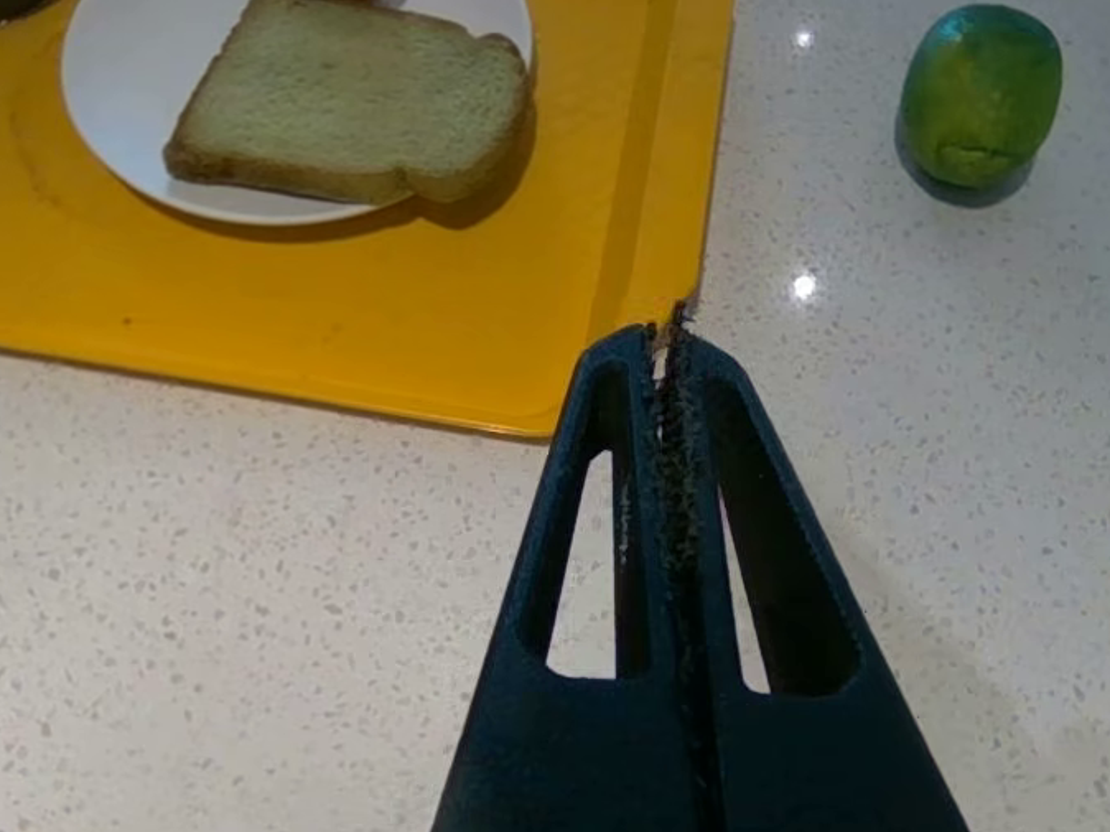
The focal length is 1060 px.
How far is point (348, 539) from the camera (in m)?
0.38
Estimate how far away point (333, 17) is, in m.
0.46
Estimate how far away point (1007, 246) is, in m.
0.45
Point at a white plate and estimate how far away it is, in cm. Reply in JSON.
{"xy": [163, 0], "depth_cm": 47.8}
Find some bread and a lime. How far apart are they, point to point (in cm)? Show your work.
Bread: at (354, 104), depth ≈ 43.0 cm
Lime: at (984, 71), depth ≈ 41.6 cm
Gap across the image ≈ 25.2 cm
Depth gap = 43.0 − 41.6 = 1.4 cm
Distance = √(gap across the image² + depth gap²) = √(25.2² + 1.4²) = 25.2 cm
